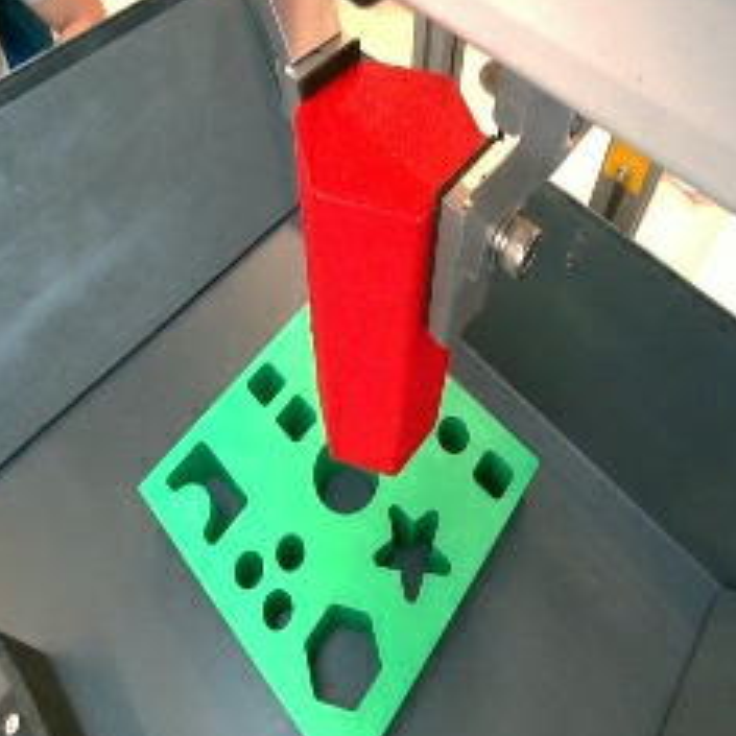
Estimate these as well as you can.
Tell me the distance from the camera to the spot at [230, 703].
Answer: Depth: 0.364m.
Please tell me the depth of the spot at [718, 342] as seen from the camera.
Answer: Close to 0.329m.
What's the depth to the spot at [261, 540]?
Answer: It's 0.364m away.
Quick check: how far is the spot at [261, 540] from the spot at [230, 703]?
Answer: That's roughly 0.095m.
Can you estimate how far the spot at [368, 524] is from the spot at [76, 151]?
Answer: approx 0.385m
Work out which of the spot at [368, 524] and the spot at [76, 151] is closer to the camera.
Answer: The spot at [368, 524] is nearer the lens.
